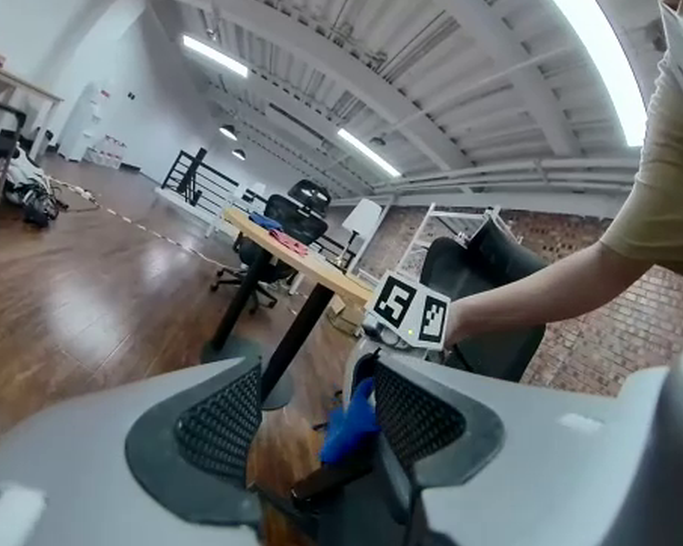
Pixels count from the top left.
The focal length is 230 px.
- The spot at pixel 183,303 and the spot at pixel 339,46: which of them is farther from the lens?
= spot at pixel 339,46
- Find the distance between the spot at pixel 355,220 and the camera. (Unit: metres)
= 1.07
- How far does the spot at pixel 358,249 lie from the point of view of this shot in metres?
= 5.17
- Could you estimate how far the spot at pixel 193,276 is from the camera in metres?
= 1.67
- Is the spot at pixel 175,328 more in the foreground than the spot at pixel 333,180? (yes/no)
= Yes.
